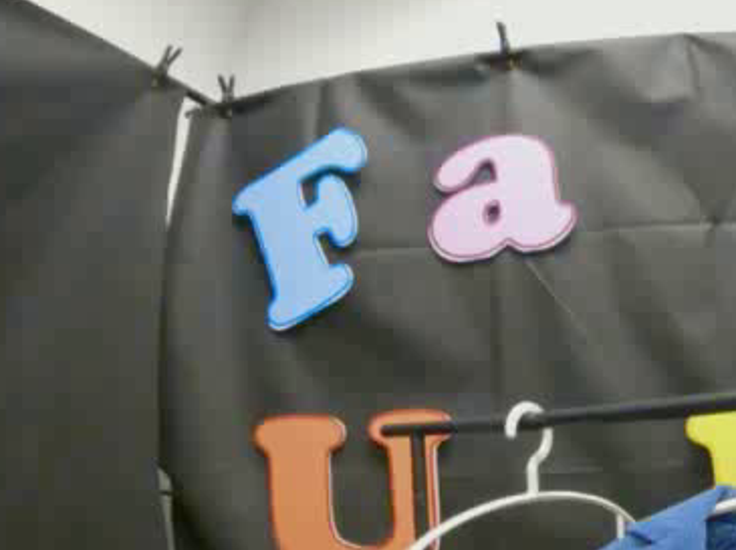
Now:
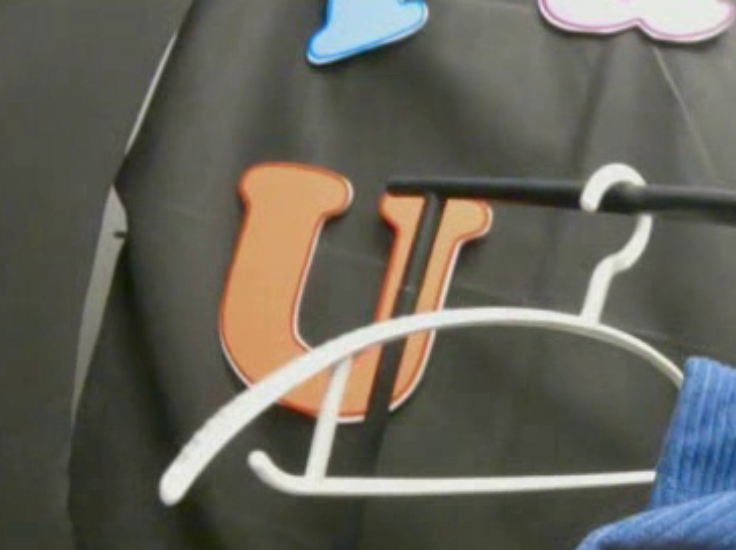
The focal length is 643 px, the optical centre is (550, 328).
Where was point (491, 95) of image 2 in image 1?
[419, 329]
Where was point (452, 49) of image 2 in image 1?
[378, 297]
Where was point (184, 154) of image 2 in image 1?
[202, 423]
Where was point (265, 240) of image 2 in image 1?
[289, 476]
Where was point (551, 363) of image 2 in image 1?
[528, 515]
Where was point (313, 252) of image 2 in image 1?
[330, 477]
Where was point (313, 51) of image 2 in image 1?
[272, 320]
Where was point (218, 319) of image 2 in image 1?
[274, 539]
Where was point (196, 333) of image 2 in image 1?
out of view
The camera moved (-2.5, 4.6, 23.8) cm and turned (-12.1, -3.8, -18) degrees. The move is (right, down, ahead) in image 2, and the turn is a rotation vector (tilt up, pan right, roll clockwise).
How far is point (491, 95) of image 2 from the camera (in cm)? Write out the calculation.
In image 1: (419, 329)
Lens distortion: too large to triangulate
Depth ≈ 64.7 cm
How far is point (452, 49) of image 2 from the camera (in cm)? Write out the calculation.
In image 1: (378, 297)
Lens distortion: too large to triangulate
Depth ≈ 64.8 cm
